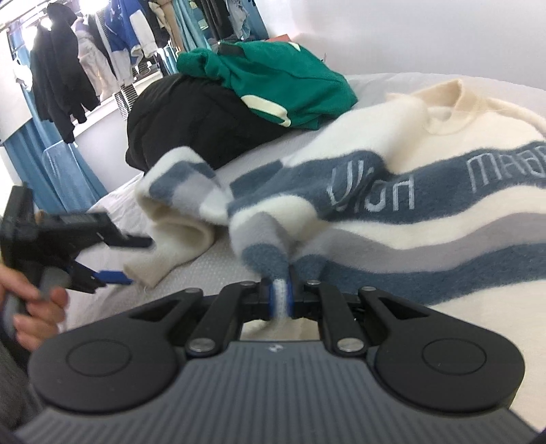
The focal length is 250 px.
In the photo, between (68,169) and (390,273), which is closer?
(390,273)

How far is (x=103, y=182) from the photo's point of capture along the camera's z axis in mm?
1790

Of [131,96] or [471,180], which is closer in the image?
[471,180]

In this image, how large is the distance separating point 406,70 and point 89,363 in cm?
184.3

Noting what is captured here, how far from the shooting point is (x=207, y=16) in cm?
134.5

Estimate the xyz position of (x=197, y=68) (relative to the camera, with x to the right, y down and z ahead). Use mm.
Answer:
(-166, -302, 453)

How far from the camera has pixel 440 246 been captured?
16.5cm

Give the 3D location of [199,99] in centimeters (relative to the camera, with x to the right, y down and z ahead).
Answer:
(-15.5, -22.5, 45.6)

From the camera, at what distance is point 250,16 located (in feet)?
5.600

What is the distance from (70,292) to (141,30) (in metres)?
1.267

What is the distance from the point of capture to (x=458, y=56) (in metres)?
0.995

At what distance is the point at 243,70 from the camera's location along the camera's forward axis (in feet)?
1.427

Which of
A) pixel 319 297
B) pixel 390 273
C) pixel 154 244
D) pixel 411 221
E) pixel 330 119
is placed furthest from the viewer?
pixel 330 119

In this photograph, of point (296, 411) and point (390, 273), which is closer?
point (296, 411)

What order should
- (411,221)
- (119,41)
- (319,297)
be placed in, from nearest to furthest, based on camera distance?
(319,297) → (411,221) → (119,41)

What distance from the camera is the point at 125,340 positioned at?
5.1 cm

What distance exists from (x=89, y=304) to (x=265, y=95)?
0.481 metres

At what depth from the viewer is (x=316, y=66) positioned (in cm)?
51.0

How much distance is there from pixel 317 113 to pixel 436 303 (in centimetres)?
43.4

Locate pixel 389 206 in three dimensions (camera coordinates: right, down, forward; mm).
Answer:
(107, -5, 224)

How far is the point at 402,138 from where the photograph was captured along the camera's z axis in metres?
0.273

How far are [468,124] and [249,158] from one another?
38.9 centimetres

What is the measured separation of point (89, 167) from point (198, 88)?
71.89 inches
